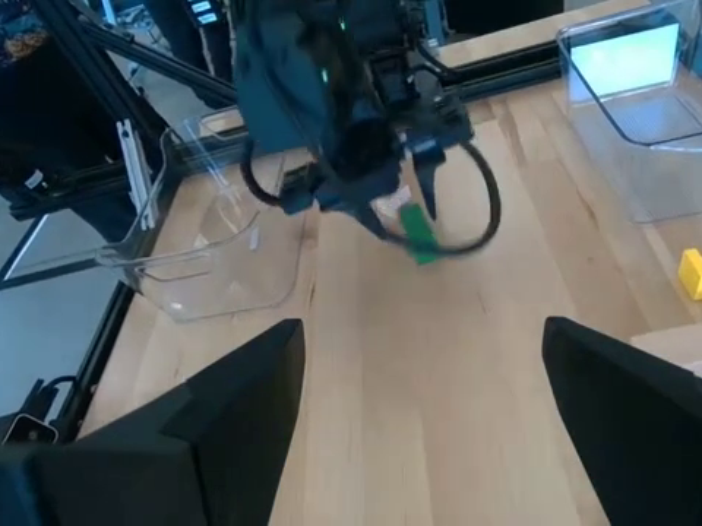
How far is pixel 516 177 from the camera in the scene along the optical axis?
0.508 metres

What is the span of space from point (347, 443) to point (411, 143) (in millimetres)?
248

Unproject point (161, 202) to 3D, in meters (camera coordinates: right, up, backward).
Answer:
(-0.265, 0.085, -0.680)

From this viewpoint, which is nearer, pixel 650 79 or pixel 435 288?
pixel 435 288

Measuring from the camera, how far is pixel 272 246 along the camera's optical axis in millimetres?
554

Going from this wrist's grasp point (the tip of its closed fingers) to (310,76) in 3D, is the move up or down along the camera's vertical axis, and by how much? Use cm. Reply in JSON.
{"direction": "up", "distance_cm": 13.5}

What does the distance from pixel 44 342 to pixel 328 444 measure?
73.96 inches

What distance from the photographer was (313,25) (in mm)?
297

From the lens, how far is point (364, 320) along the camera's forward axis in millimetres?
442

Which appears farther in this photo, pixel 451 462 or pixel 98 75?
pixel 98 75

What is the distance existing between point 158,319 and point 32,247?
2317mm

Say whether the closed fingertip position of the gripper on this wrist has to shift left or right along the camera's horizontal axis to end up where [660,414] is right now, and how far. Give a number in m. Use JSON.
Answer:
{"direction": "right", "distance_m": 0.026}

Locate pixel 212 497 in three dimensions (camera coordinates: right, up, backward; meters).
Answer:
(-0.018, -0.031, -0.064)

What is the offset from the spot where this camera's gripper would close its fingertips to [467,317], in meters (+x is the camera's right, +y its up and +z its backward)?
(0.084, -0.030, -0.299)

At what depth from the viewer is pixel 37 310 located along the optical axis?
202.0cm

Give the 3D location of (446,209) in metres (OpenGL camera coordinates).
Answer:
(0.106, 0.059, -0.509)

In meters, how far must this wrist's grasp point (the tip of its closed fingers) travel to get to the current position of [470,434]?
0.263

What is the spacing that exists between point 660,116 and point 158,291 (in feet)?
1.858

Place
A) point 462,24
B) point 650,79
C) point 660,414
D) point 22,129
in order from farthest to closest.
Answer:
point 462,24
point 22,129
point 650,79
point 660,414

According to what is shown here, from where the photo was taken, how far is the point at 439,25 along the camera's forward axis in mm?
1989

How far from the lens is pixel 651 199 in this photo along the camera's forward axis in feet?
1.297

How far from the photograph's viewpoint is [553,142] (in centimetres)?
52.8

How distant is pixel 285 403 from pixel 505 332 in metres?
0.328

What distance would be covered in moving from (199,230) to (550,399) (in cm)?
47.4

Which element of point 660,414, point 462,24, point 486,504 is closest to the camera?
point 660,414

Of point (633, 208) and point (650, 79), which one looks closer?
point (633, 208)

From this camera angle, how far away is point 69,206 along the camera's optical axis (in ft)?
2.557
